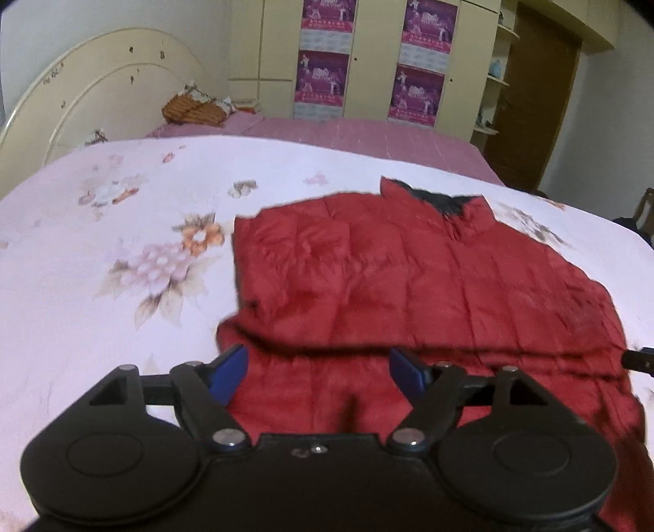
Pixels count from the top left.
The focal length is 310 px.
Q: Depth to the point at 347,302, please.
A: Around 24.3 cm
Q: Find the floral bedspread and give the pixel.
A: 102,254
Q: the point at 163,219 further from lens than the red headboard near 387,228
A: No red headboard in view
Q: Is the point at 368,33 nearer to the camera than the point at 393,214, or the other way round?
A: The point at 393,214
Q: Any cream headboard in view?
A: Yes
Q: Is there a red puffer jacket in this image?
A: Yes
